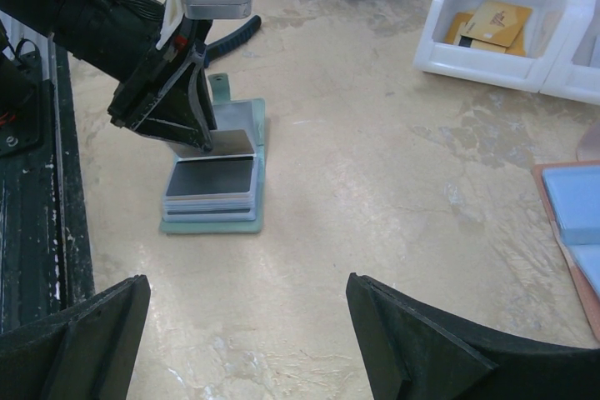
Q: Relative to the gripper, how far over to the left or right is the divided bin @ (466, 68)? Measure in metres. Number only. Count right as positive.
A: 0.224
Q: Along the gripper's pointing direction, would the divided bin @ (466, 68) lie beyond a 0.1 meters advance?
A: yes
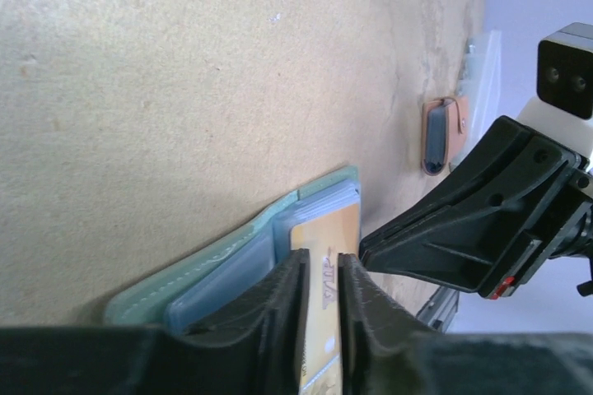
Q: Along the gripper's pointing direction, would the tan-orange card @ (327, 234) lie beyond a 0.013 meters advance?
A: yes
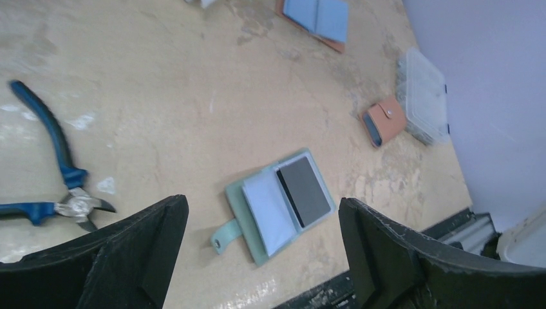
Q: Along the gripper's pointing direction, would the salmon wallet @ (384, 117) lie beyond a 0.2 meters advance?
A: yes
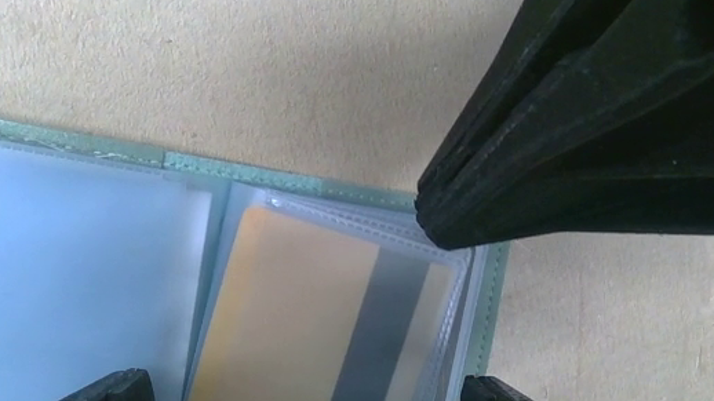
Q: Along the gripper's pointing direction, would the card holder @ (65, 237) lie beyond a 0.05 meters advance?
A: no
